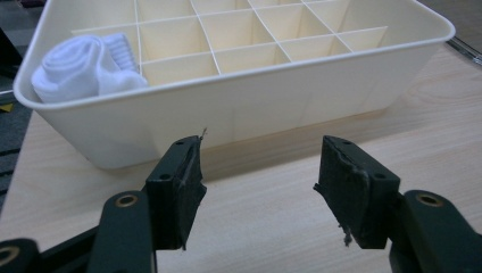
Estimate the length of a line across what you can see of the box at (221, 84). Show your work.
Physical span ≈ 27.3 cm
Opposite edges: (15, 84), (409, 84)
Span in pixels = 409 - 15 = 394 px
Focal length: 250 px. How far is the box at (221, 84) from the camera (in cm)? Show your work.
Distance from the camera = focal length × physical span / span in pixels = 250 × 27.3 / 394 = 17.3 cm
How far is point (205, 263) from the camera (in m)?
0.149
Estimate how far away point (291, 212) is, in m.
0.170
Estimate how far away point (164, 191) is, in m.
0.071
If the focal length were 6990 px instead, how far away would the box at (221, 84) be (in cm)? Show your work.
Distance from the camera = focal length × physical span / span in pixels = 6990 × 27.3 / 394 = 484.3 cm
